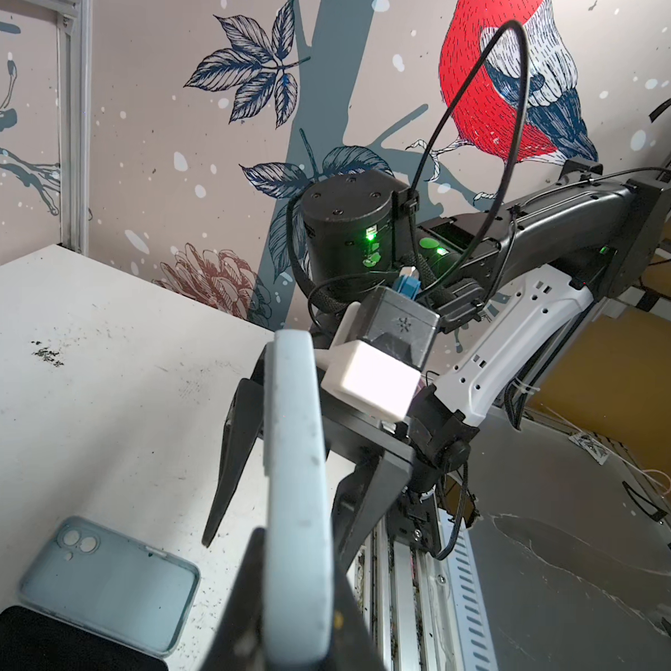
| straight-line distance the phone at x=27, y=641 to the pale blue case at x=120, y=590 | 2.9 in |
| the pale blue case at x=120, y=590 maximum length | 5.9 in |
